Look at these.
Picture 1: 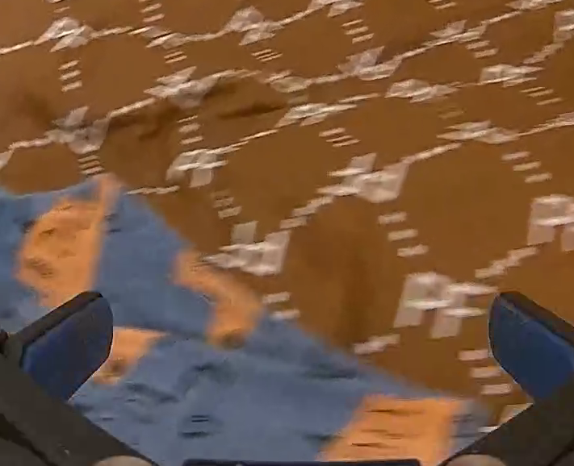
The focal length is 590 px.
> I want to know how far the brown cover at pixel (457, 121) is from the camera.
About 333 millimetres
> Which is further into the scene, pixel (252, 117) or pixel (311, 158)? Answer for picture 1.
Pixel (252, 117)
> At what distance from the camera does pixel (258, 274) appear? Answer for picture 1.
About 288 millimetres
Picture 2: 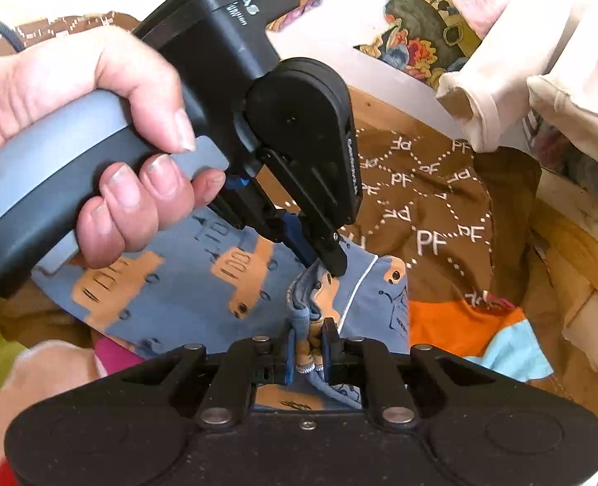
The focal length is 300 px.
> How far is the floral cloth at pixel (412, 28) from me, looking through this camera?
About 524 millimetres
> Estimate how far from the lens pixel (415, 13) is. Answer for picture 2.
About 504 millimetres
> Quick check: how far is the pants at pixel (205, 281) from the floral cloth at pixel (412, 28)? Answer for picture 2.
About 664 millimetres
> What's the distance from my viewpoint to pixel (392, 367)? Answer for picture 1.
About 256 millimetres
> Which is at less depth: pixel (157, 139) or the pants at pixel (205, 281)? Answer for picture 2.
Pixel (157, 139)
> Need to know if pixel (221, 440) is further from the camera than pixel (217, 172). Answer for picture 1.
No
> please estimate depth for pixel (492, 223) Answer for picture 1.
About 278 millimetres
